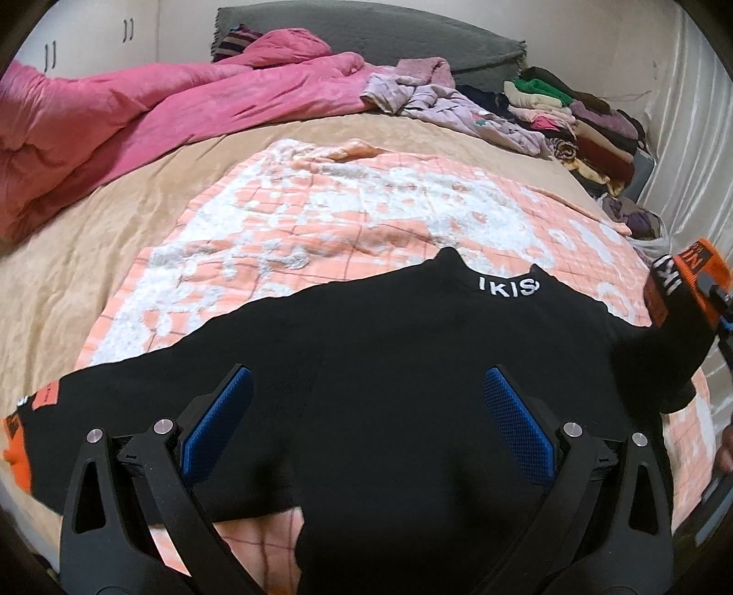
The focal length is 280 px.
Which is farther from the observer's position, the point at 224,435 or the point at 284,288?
the point at 284,288

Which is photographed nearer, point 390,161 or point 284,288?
point 284,288

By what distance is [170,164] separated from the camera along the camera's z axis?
1.426 ft

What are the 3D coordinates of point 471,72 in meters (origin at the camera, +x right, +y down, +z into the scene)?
(0.697, -1.448, 1.347)

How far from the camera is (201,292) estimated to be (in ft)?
0.74

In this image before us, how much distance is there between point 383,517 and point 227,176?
46.9 centimetres

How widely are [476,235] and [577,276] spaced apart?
0.601 ft

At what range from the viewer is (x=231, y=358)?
0.595ft

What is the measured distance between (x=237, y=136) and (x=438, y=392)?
66.2 cm

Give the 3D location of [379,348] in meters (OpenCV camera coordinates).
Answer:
(0.010, 0.042, 0.207)

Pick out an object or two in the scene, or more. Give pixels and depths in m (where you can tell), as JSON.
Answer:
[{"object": "peach-and-white blanket", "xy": [320, 206], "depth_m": 0.343}, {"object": "pink duvet", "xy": [114, 133]}, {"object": "tan bed", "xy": [92, 256]}, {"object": "black sweater", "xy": [390, 366], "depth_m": 0.199}, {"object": "grey headboard", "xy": [366, 32]}, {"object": "lilac garment", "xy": [435, 105], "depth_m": 0.801}]

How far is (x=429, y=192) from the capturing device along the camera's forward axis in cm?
40.8

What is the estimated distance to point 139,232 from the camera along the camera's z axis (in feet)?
0.91

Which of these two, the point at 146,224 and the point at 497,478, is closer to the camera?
the point at 497,478

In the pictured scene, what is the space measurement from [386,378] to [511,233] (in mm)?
312

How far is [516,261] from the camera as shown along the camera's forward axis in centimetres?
33.3

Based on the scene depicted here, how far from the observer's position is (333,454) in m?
0.15

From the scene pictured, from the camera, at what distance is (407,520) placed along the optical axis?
128 millimetres
